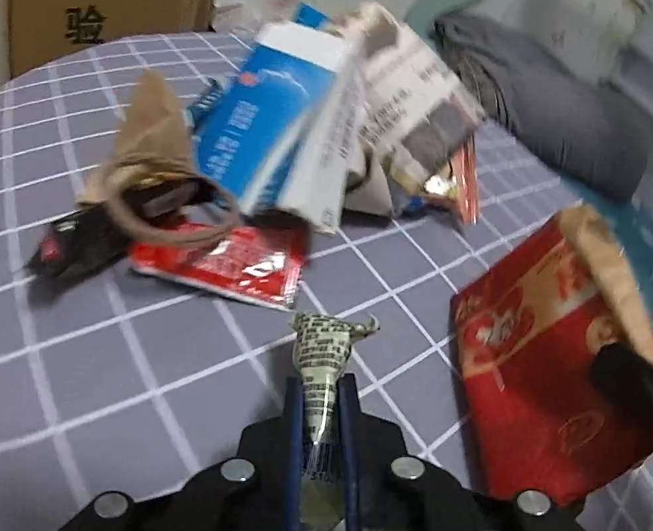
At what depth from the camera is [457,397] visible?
0.165 meters

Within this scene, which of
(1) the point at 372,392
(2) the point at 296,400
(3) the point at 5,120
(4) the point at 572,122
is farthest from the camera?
(4) the point at 572,122

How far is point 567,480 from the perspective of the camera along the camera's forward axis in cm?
10.8

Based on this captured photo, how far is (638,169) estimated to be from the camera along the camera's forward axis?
3.923 feet

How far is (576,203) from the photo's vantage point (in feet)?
1.195

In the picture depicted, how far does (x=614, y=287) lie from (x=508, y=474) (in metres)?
0.078

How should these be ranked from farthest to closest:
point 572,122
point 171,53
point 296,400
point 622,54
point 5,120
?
1. point 622,54
2. point 572,122
3. point 171,53
4. point 5,120
5. point 296,400

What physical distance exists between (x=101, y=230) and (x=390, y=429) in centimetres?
12.3

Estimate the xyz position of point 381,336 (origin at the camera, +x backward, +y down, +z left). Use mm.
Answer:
(-175, 31, -24)

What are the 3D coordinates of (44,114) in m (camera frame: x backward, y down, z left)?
(-0.212, -0.104, 0.187)

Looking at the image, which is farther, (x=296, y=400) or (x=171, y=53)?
(x=171, y=53)

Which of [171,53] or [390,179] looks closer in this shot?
[390,179]

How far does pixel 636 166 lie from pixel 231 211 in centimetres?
162.9

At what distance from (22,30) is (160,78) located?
0.950 metres

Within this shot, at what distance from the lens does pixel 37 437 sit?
0.330ft

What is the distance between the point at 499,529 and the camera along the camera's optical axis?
64 mm

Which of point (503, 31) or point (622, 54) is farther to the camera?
point (622, 54)

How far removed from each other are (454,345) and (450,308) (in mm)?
22

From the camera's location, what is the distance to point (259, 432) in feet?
0.309

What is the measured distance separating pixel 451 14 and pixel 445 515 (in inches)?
68.76

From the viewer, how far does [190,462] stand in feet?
0.378

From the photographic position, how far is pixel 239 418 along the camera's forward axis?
13.1 cm

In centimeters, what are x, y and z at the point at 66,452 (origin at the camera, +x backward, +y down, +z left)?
(-10.2, 5.9, 8.4)
